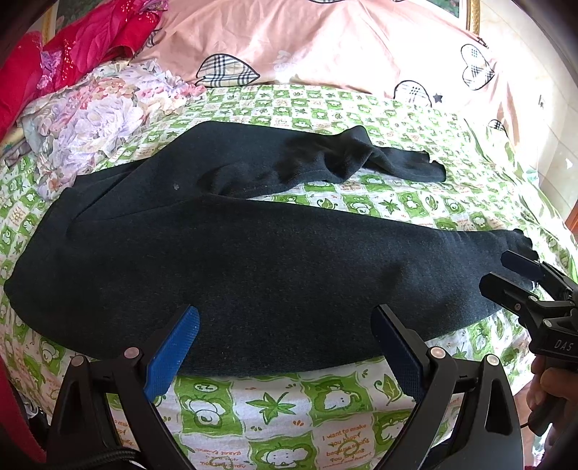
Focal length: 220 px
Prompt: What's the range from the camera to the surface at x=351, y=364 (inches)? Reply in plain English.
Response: The surface at x=351, y=364 has a depth from the camera of 4.9 inches.

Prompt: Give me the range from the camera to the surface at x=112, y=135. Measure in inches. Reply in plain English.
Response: From the viewpoint of this photo, the surface at x=112, y=135 is 12.6 inches away.

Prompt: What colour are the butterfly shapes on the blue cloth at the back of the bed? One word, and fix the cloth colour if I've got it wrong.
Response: Pink

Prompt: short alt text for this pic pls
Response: Dark garment on a patterned bed

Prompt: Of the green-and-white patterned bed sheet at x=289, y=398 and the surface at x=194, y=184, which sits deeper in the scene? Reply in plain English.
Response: From the camera's viewpoint, the farther of the green-and-white patterned bed sheet at x=289, y=398 and the surface at x=194, y=184 is the surface at x=194, y=184.

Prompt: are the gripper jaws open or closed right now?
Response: The gripper jaws are open.

